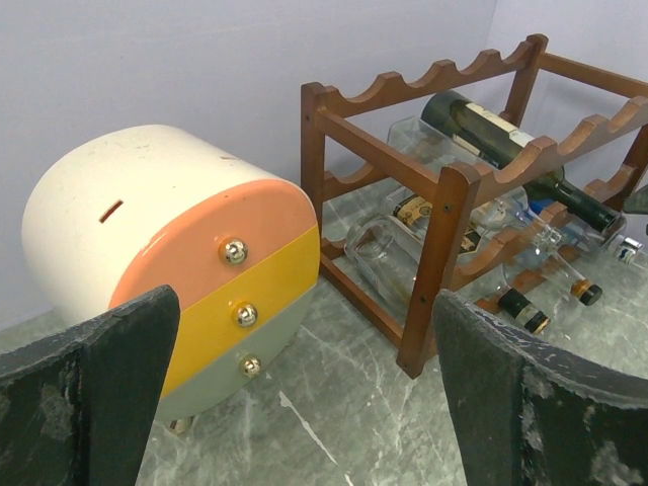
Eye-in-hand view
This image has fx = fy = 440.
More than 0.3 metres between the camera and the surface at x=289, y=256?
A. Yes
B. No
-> A.
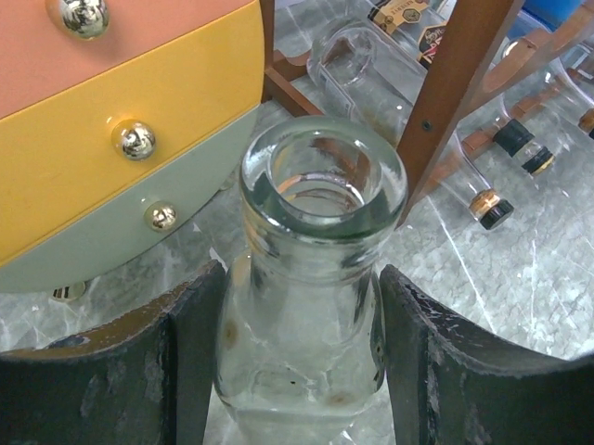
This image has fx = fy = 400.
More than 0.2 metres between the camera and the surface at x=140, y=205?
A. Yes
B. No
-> A.
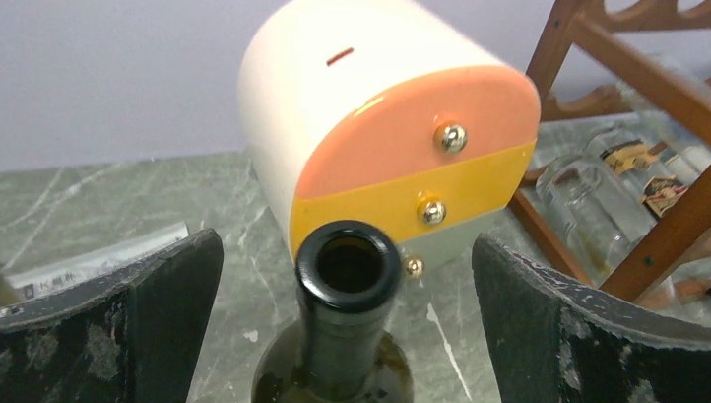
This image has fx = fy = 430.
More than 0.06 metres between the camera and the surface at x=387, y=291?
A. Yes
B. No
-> A.
